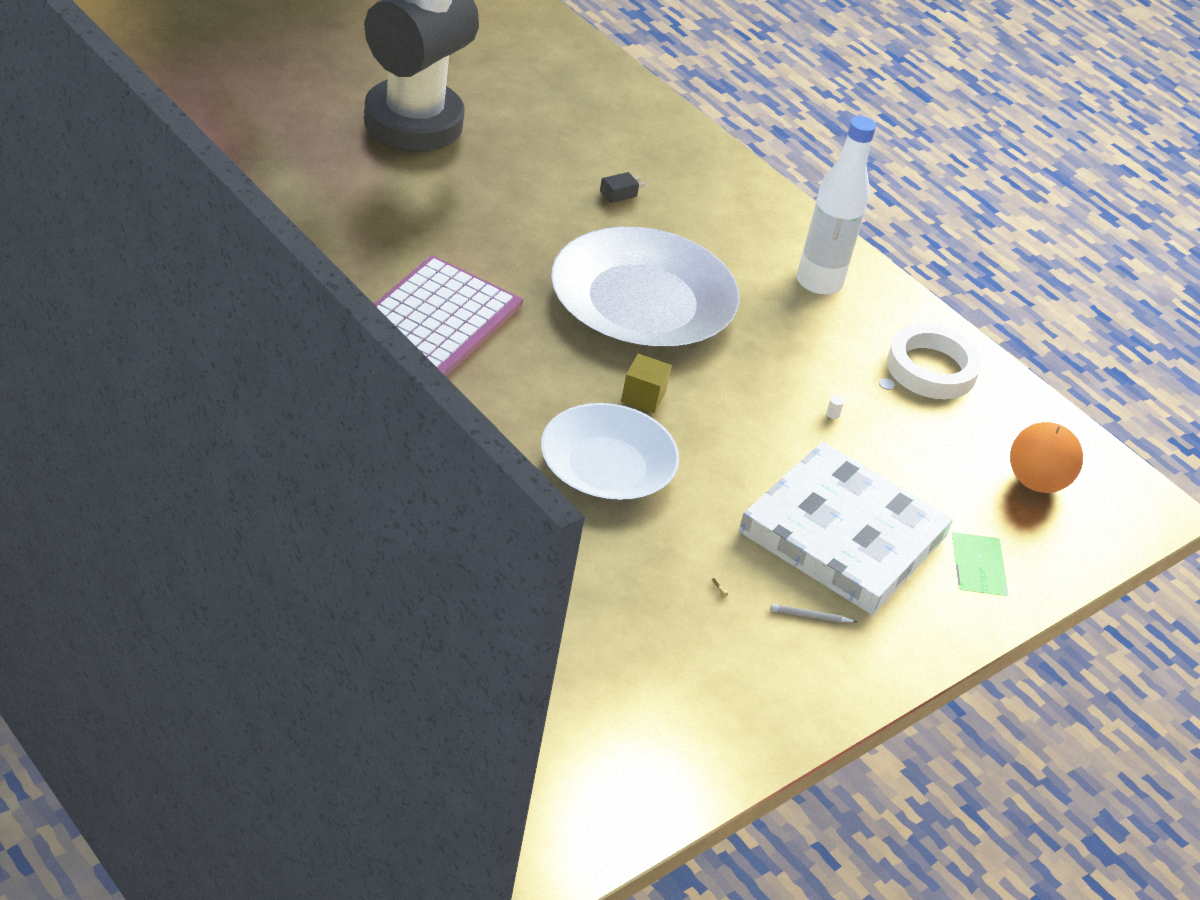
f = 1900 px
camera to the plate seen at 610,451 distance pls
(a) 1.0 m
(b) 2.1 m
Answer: (b)
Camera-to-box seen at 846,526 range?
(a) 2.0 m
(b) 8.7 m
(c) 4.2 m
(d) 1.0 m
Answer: (a)
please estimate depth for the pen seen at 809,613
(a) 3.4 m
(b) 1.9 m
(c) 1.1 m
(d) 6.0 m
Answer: (b)
